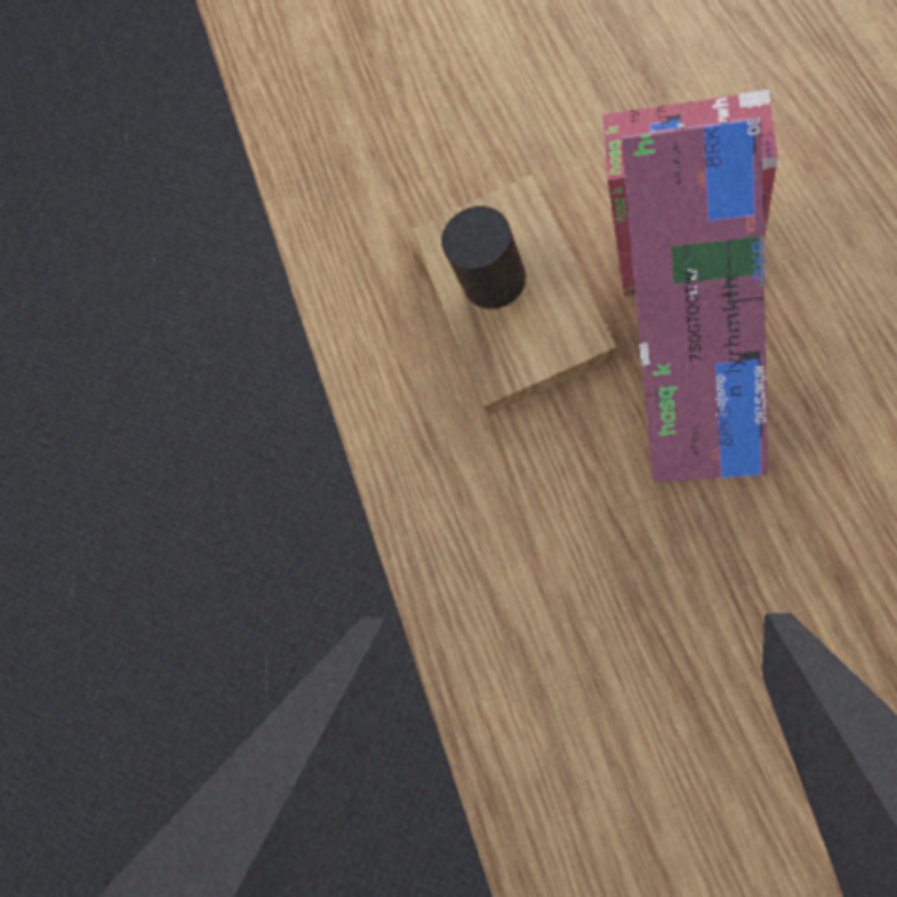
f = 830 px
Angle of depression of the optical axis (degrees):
66 deg
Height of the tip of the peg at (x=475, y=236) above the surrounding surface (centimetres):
5.5 cm
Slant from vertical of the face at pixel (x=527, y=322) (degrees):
90 deg
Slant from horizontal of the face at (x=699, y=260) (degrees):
46 deg
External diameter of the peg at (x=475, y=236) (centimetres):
4.6 cm
